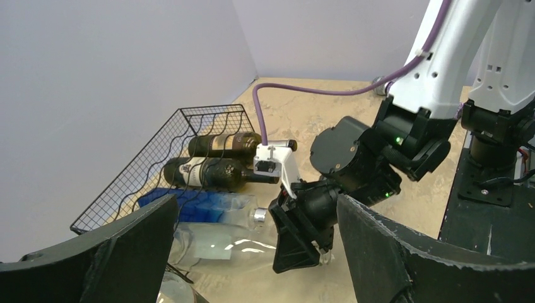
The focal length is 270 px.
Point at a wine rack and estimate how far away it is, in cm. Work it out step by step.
Location: (168, 142)
Edges: (85, 209), (239, 104)
Size in pixels = √((239 − 85)² + (209 − 104)²) = 186 px
Real size ≈ 54.5 cm
Distance = focal length × real size / size in pixels = 270 × 54.5 / 186 = 79.1 cm
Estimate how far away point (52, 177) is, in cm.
62.1
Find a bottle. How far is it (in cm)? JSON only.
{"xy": [217, 173], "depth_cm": 59.4}
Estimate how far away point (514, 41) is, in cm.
35.2
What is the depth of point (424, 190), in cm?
49.8
